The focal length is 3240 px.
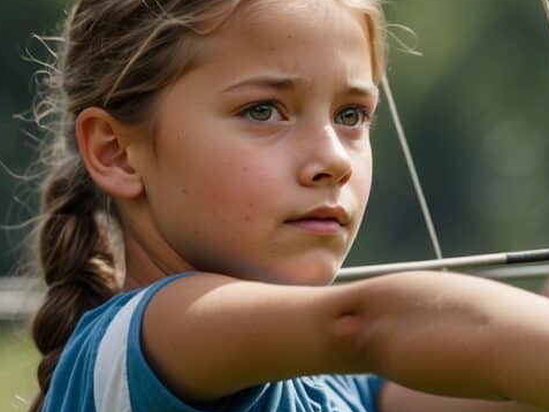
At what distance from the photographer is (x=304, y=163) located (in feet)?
14.0

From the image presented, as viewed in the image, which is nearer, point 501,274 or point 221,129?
point 221,129

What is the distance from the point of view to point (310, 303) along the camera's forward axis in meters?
3.75

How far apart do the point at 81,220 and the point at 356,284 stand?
1.39 m

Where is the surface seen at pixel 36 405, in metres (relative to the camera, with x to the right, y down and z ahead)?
(-0.37, 0.31, 5.02)

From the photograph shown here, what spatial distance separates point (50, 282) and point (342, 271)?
670 millimetres

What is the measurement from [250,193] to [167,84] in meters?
0.26

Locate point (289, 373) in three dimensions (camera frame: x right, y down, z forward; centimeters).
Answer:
(2, 20, 382)

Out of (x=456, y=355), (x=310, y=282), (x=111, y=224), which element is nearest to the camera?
(x=456, y=355)

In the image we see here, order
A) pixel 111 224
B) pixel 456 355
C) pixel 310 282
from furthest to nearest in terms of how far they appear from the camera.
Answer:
pixel 111 224, pixel 310 282, pixel 456 355

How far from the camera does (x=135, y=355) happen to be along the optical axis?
4036 millimetres

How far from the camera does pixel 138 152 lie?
4541mm

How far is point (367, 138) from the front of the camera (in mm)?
4518

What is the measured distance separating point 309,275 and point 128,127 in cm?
41

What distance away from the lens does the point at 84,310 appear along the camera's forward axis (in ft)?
16.2

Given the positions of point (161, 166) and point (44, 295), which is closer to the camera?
point (161, 166)

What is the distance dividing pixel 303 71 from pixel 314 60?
0.04 metres

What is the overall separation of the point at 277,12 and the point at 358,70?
0.17 m

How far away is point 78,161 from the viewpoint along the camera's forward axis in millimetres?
5139

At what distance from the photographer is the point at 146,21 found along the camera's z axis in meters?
4.53

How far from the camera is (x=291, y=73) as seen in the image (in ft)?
14.1

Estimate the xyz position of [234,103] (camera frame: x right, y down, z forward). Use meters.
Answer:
(-0.05, -0.14, 4.30)

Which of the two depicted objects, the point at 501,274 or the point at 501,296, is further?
the point at 501,274
